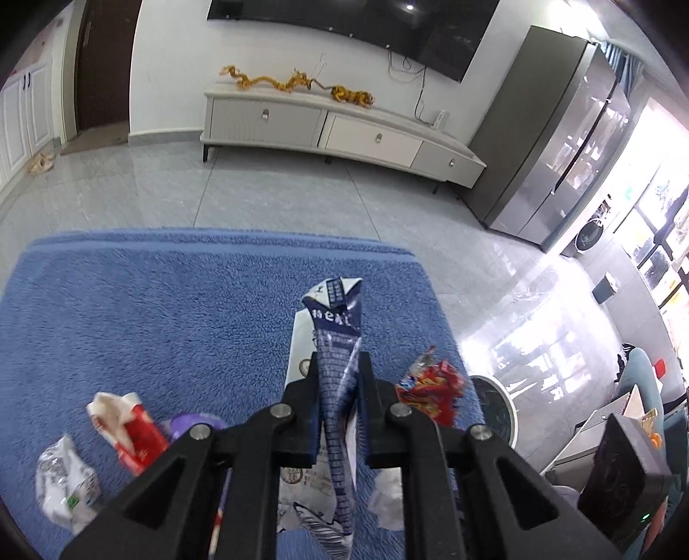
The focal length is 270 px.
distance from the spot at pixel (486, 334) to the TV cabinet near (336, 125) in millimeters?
~1246 mm
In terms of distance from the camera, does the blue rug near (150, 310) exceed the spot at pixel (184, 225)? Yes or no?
no
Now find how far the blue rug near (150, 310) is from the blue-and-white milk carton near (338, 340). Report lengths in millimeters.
~195 mm
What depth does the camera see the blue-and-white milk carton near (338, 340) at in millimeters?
~106 mm
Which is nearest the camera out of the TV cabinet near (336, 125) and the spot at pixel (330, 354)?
the spot at pixel (330, 354)
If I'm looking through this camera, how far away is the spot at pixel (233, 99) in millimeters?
~920 mm
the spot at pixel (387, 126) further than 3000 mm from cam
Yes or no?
no
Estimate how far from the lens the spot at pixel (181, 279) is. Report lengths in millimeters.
~225 mm
